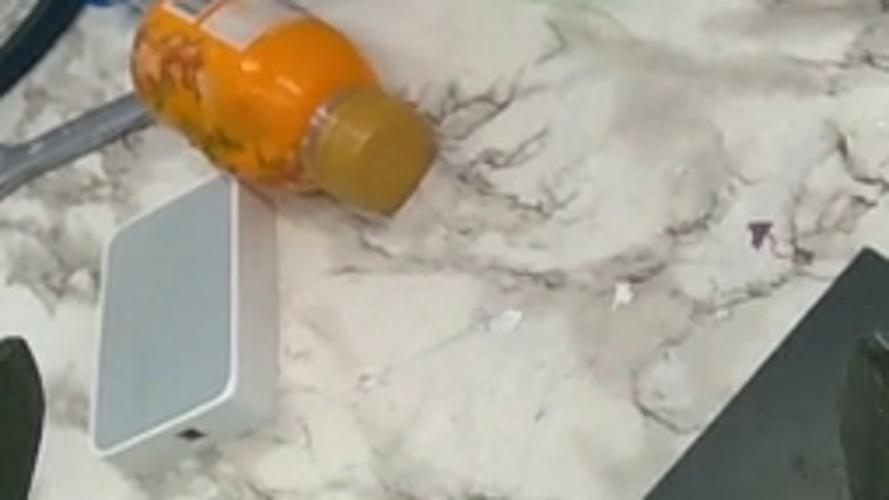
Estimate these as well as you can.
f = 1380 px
[request] Does the orange bottle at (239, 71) span less than 0.04 metres in width? True or false?
[reply] false
[request] To be centred horizontally in the shot, must the orange bottle move to the right or to the left?
[reply] right
